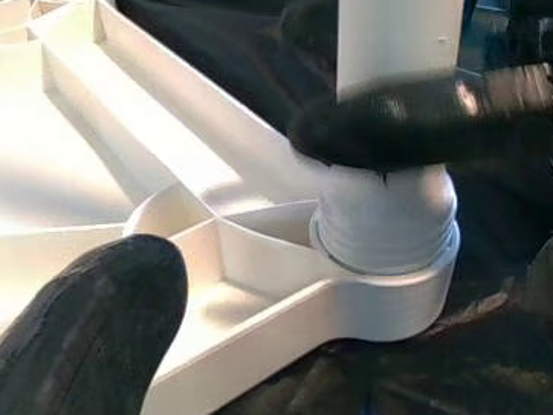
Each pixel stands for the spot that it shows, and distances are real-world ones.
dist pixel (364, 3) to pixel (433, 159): 2 in
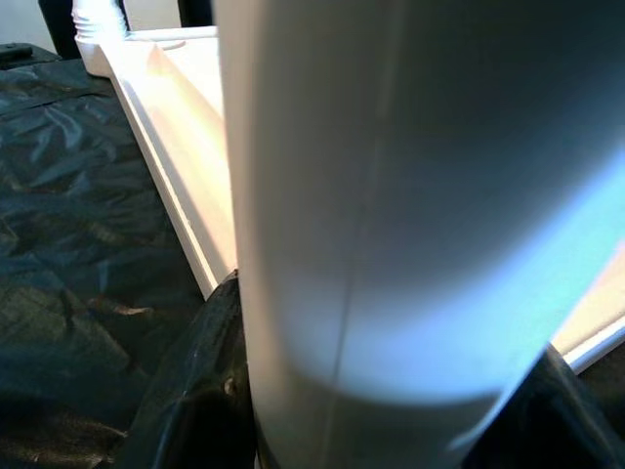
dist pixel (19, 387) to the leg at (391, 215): 6 in
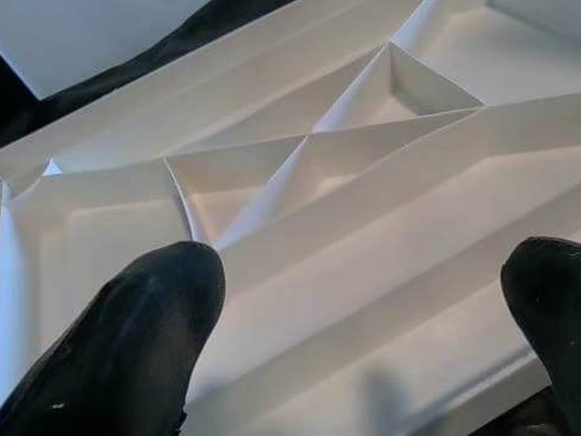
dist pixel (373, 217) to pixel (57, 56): 16 in
